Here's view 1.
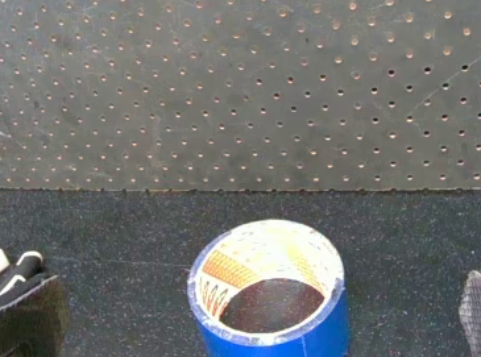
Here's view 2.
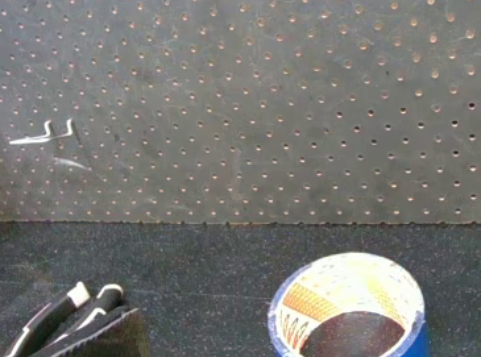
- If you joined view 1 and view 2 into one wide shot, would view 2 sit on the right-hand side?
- no
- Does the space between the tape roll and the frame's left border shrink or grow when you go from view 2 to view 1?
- shrink
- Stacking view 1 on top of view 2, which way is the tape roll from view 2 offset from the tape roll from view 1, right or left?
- right
